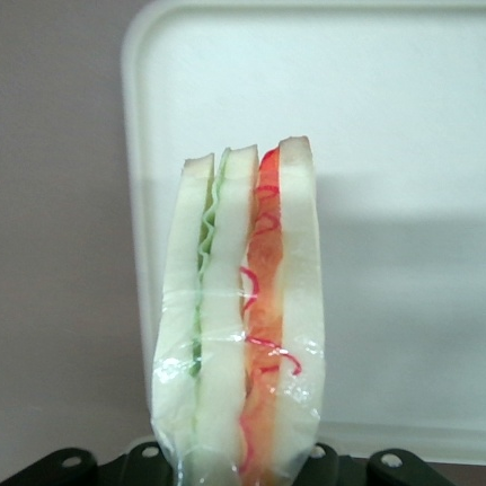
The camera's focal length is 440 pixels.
Q: The tray near (456,226), relative to the gripper: left side or right side?
A: right
Q: Estimate the straight-line distance from the gripper tips to the sandwich near (241,338).
A: approx. 60 mm
Q: Tell me how far into the scene the tray near (456,226) sits, measured from the camera.
A: approx. 251 mm
